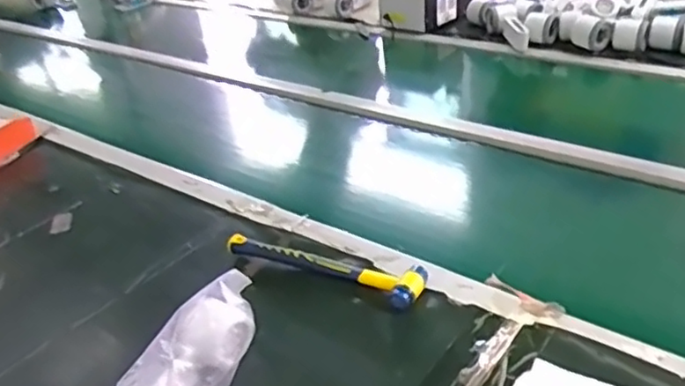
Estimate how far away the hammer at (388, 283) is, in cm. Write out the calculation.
Edge pixels: (228, 250), (425, 285)
True span parallel to the image plane ~ 22.8 cm
Apparent span = sqrt((425 - 228)**2 + (285 - 250)**2) = 200 px
Focal length ~ 650 px
Depth = focal length * true span / apparent span = 650 * 22.8 / 200 = 74.1 cm
